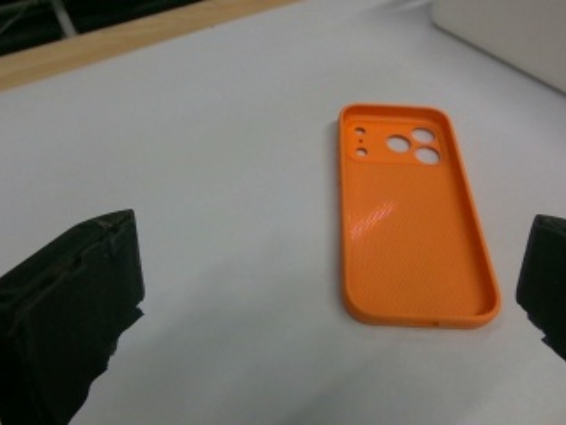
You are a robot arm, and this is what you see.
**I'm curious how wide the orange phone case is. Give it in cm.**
About 7.8 centimetres.

